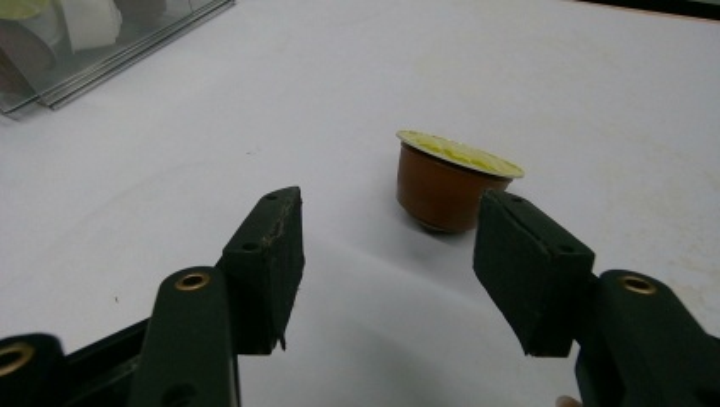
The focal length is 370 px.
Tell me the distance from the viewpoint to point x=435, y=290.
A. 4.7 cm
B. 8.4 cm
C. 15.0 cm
C. 15.0 cm
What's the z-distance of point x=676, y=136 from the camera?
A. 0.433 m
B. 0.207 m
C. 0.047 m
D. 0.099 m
B. 0.207 m
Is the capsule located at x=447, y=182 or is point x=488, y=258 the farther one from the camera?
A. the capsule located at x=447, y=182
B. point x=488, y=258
A. the capsule located at x=447, y=182
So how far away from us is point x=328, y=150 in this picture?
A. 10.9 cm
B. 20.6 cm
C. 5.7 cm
B. 20.6 cm
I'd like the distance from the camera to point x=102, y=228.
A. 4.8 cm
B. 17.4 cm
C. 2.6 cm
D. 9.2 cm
B. 17.4 cm
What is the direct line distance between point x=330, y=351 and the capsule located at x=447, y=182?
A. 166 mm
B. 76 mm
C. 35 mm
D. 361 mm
B. 76 mm
